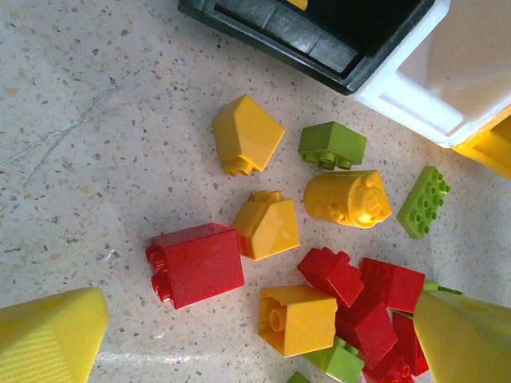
[request] Is the green lego at (330, 145) to the left of the fingers? True or false?
[reply] false
[request] Should the robot move its gripper left or right to line up with the yellow brick at (297, 314)?
[reply] right
[request] Quick one: down or up in the image to get the gripper clear of the yellow brick at (297, 314)?
[reply] up
[request] To put the yellow brick at (297, 314) at the green lego at (330, 145), which way in the frame must it move? Answer with up or down.
[reply] up
